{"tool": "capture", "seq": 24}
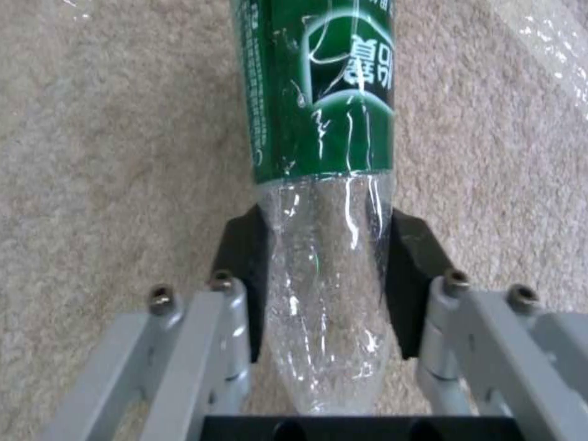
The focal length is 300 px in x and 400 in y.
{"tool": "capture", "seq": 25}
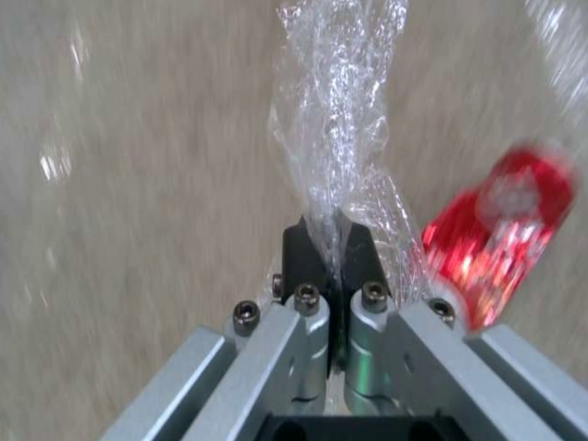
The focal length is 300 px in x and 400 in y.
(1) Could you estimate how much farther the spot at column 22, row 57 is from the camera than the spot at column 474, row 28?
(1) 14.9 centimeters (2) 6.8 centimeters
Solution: 2
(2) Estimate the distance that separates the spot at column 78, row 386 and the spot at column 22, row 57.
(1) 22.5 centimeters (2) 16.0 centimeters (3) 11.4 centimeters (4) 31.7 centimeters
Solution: 4
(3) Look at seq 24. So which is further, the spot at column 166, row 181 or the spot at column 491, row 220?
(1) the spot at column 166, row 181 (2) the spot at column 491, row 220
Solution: 2
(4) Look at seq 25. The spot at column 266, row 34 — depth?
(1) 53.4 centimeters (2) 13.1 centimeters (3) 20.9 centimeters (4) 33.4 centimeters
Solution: 4
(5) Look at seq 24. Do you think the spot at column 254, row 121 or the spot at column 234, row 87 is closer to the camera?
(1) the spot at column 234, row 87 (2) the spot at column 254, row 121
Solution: 2
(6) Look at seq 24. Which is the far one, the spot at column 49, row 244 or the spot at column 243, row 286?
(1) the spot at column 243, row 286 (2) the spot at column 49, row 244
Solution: 2
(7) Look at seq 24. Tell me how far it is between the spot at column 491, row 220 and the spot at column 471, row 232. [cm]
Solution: 1.4 centimeters.
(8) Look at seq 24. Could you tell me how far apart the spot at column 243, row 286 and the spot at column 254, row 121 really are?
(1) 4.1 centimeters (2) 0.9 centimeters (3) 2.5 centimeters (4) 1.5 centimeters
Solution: 1
